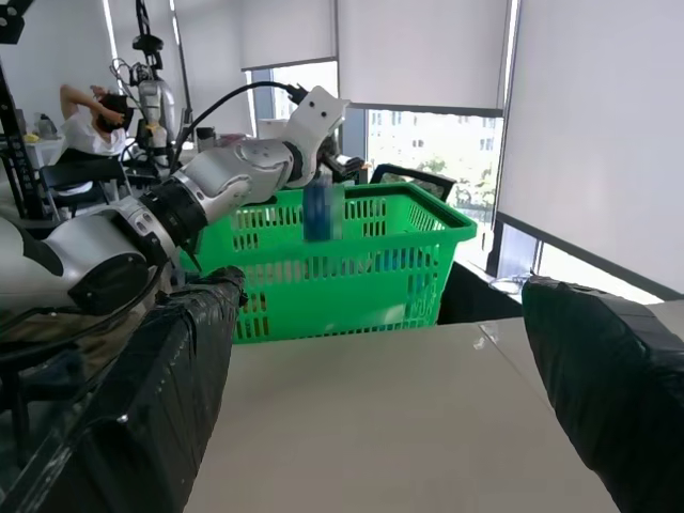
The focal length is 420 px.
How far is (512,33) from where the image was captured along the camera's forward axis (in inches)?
43.78

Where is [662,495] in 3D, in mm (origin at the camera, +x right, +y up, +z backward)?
(49, -36, -63)

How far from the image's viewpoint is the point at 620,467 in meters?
0.069

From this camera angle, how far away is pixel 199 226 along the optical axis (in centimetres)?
37.4

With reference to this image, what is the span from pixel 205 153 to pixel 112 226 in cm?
10.4

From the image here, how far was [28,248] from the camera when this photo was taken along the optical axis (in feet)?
0.949

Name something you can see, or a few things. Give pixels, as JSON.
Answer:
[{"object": "blue-purple packet", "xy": [319, 208]}]

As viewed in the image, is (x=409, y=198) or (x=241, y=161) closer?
(x=241, y=161)

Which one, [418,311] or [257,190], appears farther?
[418,311]

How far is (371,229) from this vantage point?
807 mm

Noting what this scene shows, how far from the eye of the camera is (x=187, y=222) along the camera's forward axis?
365mm

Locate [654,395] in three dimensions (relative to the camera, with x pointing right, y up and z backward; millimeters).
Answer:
(47, -21, -61)

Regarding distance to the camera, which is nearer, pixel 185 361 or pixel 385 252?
pixel 185 361

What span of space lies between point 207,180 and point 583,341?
0.344 metres

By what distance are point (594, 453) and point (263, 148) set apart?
0.380 m

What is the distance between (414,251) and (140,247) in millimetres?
330

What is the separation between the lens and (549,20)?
0.984 m

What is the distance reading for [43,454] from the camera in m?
0.053
